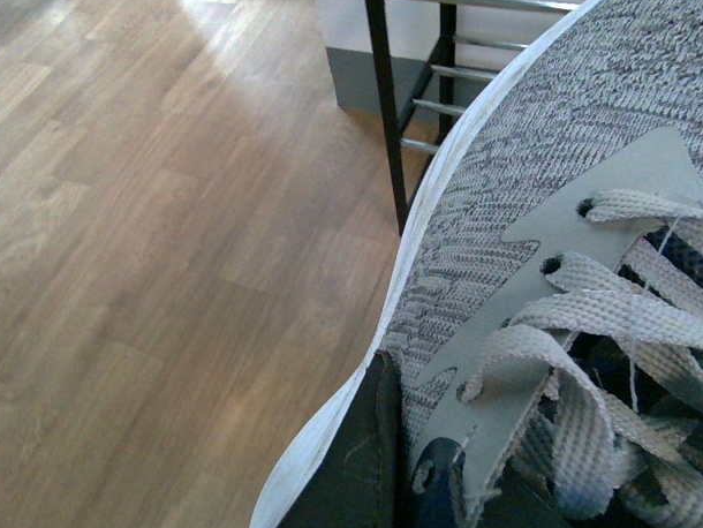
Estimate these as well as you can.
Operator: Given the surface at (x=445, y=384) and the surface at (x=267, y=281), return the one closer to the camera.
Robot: The surface at (x=445, y=384), by the look of it.
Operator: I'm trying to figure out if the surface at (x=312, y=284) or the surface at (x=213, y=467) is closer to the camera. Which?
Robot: The surface at (x=213, y=467) is closer.
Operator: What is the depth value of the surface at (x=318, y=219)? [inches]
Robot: Its depth is about 29in.
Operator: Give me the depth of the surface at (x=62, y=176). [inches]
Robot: Around 34in.
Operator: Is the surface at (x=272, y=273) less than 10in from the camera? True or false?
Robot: false
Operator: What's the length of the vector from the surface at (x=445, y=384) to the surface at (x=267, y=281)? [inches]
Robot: It's about 24in.
